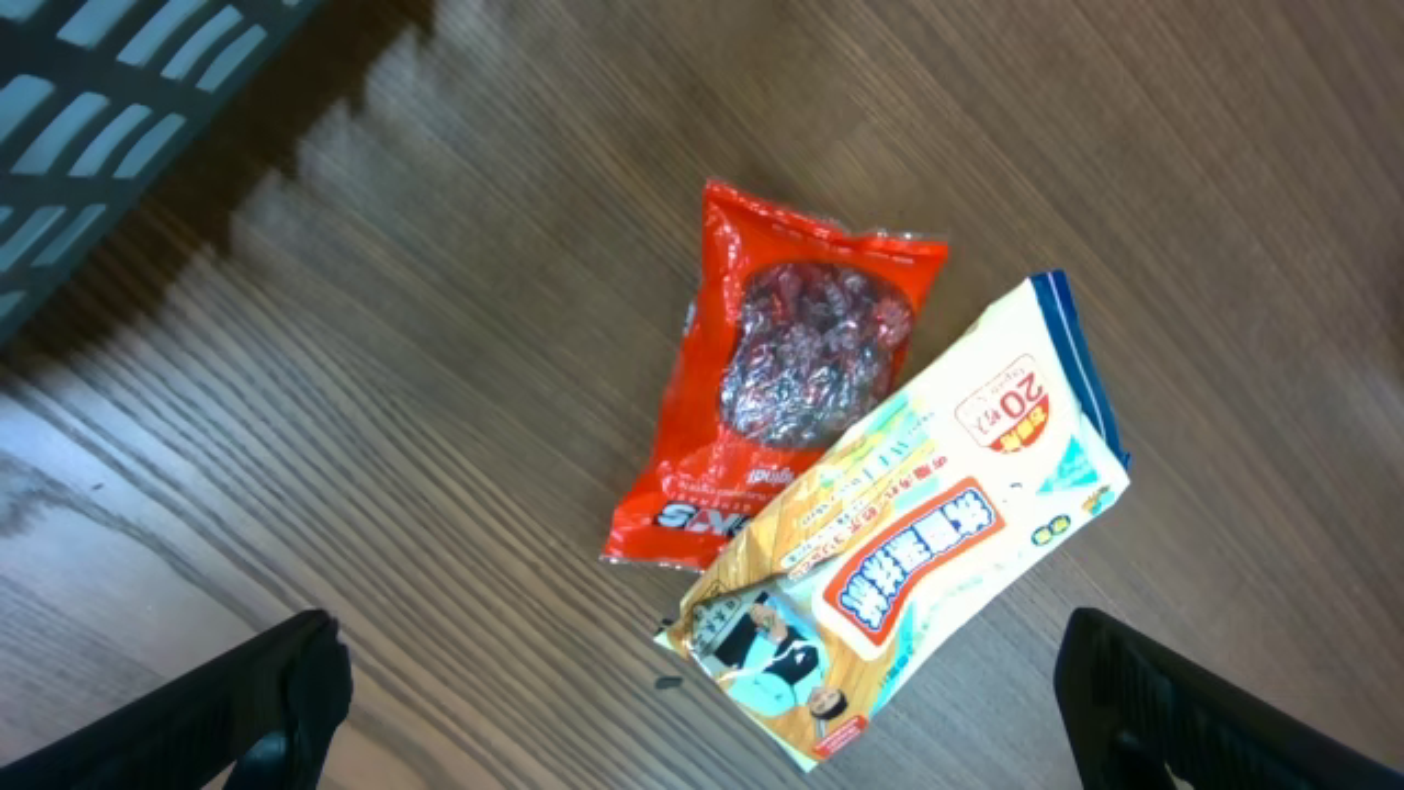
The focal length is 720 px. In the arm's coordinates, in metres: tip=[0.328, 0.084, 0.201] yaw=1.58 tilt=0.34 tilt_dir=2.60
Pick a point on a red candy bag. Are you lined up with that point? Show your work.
Red candy bag: pixel (801, 317)
Spot straight below the gripper: (609, 393)
Gap right in the image ≈ 0.072 m
Gap up in the image ≈ 0.034 m
Image right, in the arm's axes = (cos(yaw), sin(yaw)) = (cos(1.58), sin(1.58)) = (-0.009, 1.000)
Image up, in the arm's axes = (-sin(yaw), cos(yaw)) = (-1.000, -0.009)
Move = gap right · image right + gap up · image up = 0.072 · (-0.009, 1.000) + 0.034 · (-1.000, -0.009) = (-0.035, 0.072) m
Goal = tip + move = (0.328, 0.084) + (-0.035, 0.072) = (0.293, 0.156) m
Distance to move = √((-0.035)² + 0.072²) = 0.080 m
Lined up (within 0.02 m)? 0.080 ≥ 0.02, so no
